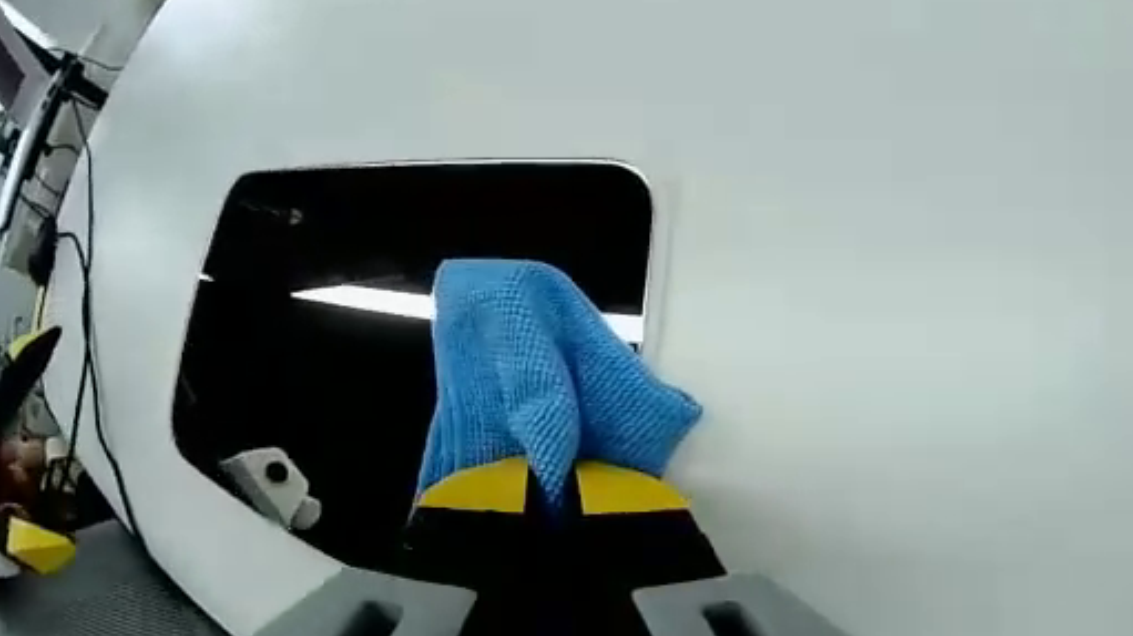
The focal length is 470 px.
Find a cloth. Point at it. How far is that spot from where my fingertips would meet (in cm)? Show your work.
Where the fingertips would meet: at (564, 444), depth ≈ 12.8 cm
Cloth: at (542, 384), depth ≈ 10.5 cm
Forward = object depth - fingertip depth = 10.5 - 12.8 = -2.3 cm
Right of the fingertips ≈ -0.7 cm
Down from the fingertips ≈ -2.5 cm
Straight-line distance = sqrt(forward^2 + right^2 + down^2) = sqrt((-2.3)^2 + (-0.7)^2 + (-2.5)^2) = 3.5 cm
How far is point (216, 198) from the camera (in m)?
0.23
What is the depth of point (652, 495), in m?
0.09
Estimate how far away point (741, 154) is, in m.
0.14
